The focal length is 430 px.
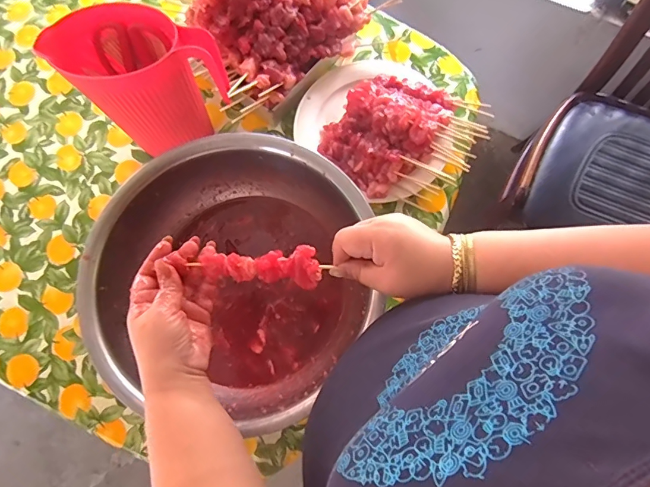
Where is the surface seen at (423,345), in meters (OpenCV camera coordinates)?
(0.078, 0.080, 0.340)

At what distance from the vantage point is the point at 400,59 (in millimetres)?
747

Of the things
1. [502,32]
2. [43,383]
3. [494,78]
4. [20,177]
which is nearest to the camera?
[43,383]

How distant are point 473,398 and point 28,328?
665 mm

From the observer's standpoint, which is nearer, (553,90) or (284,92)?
(284,92)

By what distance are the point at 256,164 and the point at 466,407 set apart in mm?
463

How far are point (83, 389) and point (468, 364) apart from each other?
0.58m

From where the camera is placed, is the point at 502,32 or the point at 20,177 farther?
the point at 502,32

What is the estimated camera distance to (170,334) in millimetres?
409

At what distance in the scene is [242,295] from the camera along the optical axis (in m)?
0.62

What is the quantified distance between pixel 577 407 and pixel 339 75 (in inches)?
25.29

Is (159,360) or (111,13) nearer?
(159,360)

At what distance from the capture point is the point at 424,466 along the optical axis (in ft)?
0.69

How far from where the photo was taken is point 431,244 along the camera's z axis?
411 mm

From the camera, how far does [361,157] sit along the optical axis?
2.112ft

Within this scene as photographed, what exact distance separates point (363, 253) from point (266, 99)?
0.37 meters

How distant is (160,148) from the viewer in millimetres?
657

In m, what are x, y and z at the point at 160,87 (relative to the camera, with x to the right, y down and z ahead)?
(-0.206, -0.195, 0.537)

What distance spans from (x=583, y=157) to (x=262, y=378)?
87.0cm

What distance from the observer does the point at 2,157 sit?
717 millimetres

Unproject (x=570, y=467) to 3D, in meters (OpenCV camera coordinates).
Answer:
(0.098, 0.089, 0.172)

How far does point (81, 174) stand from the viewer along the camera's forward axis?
0.70 meters

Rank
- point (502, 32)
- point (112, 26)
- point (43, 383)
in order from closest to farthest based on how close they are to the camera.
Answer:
point (112, 26) → point (43, 383) → point (502, 32)
